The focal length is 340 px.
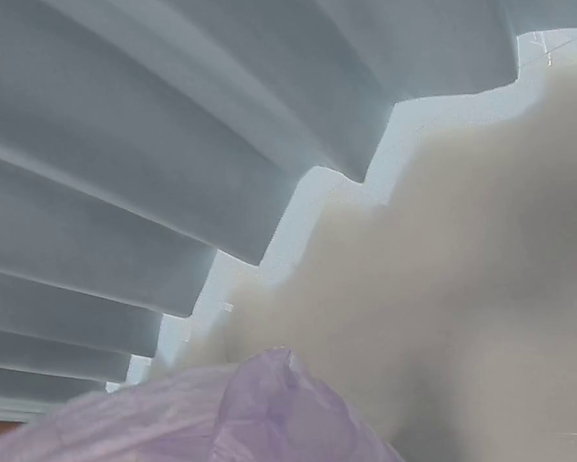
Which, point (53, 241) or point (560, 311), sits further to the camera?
point (53, 241)

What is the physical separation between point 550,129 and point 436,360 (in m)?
0.296

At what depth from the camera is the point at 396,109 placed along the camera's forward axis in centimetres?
47.8

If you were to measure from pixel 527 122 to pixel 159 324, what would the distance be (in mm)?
748

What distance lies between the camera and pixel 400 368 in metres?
0.337

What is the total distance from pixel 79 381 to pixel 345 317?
0.794m

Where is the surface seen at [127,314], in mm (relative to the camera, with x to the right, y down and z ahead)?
(-331, 153, 656)

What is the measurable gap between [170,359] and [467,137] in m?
0.694

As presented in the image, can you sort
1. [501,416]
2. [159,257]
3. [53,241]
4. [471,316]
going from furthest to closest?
[159,257], [53,241], [471,316], [501,416]

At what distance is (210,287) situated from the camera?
2.188ft

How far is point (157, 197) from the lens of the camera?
42.3cm

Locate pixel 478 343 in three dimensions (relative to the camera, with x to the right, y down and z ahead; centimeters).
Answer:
(19.0, 10.6, 28.8)

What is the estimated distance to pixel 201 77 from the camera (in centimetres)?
38.1

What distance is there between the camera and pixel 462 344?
0.984 ft

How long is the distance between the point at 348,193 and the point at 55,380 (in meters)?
0.851

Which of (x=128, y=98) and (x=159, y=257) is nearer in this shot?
(x=128, y=98)

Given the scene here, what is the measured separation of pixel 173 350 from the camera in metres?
0.702

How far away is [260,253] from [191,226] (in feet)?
0.412

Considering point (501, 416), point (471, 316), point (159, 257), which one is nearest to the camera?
point (501, 416)

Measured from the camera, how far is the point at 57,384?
0.756 meters

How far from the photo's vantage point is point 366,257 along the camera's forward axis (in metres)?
0.431

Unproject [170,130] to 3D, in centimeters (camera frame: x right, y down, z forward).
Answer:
(-14.2, -12.3, 41.3)

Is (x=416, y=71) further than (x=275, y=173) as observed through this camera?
No
